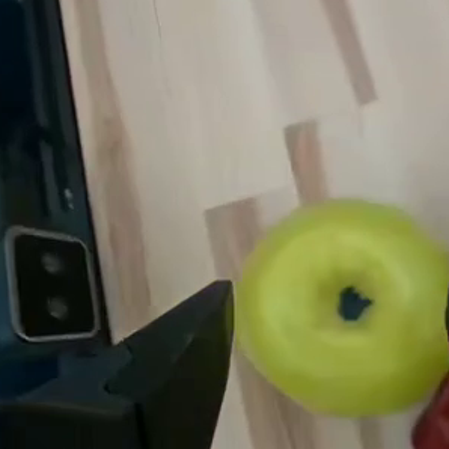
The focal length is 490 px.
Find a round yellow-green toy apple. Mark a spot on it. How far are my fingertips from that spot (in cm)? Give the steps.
Where the fingertips would meet: pixel (341, 300), depth ≈ 10.9 cm
Round yellow-green toy apple: pixel (342, 285), depth ≈ 15.8 cm
Ahead = object depth - fingertip depth = 15.8 - 10.9 = 4.9 cm
Right of the fingertips ≈ 0.5 cm
Down from the fingertips ≈ 0.4 cm
Straight-line distance = √(ahead² + right² + down²) = √(4.9² + 0.5² + 0.4²) = 4.9 cm
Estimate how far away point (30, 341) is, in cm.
17.3
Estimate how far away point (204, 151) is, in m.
0.224
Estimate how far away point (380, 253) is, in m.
0.154
